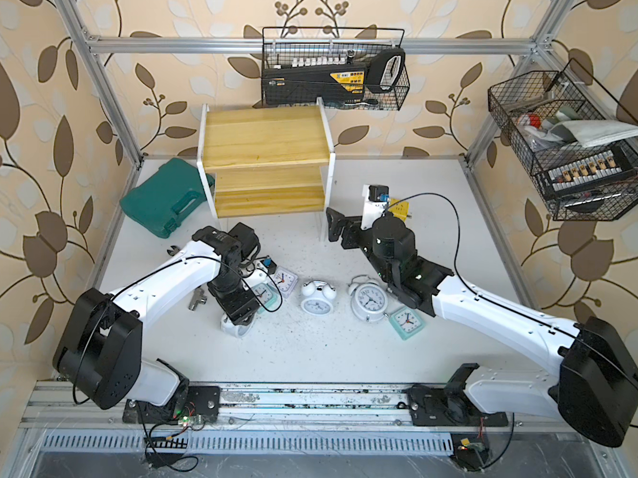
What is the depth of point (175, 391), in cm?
64.7
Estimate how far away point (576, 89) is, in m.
0.78
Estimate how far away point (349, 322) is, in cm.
87.5
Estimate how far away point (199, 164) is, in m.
0.73
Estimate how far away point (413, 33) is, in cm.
92.3
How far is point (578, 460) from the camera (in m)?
0.70
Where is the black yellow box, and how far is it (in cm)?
(298, 84), 84.6 cm
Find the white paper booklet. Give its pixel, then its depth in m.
(588, 133), 0.647 m
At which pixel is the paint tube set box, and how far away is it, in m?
(602, 167), 0.668 m
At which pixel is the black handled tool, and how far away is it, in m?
(379, 61), 0.841 m
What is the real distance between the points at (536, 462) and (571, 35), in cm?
96.8
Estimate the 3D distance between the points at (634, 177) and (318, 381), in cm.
74.1
